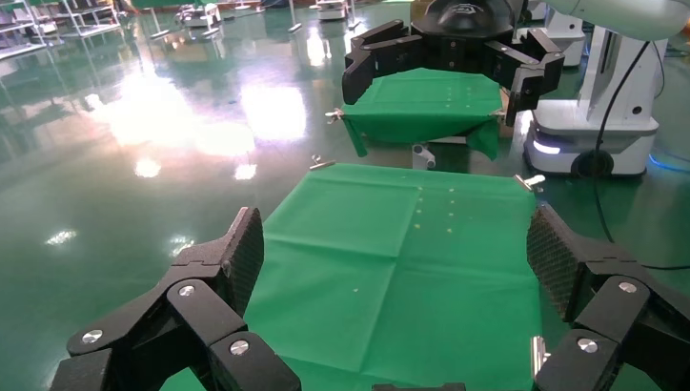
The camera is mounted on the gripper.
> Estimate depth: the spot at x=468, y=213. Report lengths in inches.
33.3 in
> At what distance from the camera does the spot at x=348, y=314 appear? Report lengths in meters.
0.633 m
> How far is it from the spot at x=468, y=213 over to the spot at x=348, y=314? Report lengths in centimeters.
35.9 cm
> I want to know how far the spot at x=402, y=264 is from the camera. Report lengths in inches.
28.4 in
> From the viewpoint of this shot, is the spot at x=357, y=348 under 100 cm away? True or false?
True
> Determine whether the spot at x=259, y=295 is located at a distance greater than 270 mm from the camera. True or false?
True
